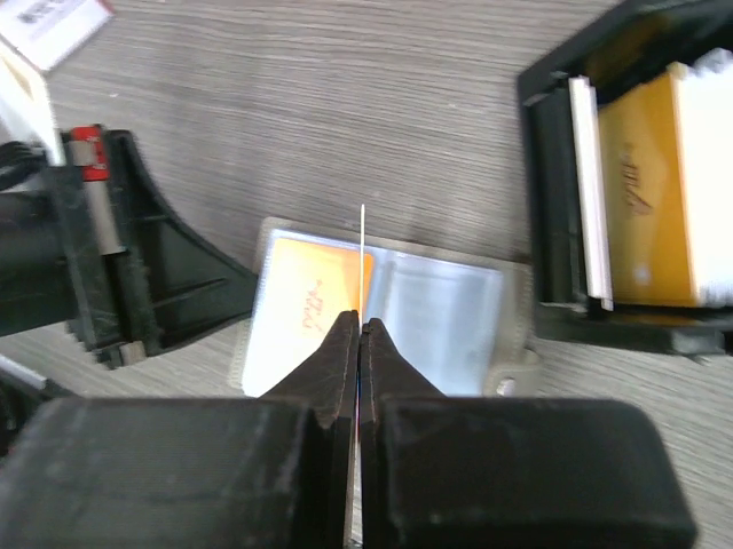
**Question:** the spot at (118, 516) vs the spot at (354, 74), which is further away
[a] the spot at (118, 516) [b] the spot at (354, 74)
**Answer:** [b] the spot at (354, 74)

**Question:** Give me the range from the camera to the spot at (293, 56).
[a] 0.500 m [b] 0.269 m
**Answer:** [b] 0.269 m

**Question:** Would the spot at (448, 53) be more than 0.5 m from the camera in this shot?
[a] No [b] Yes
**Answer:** [a] No

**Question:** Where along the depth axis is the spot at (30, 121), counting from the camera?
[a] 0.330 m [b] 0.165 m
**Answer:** [b] 0.165 m

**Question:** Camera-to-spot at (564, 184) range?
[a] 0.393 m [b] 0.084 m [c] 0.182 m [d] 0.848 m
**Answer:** [c] 0.182 m

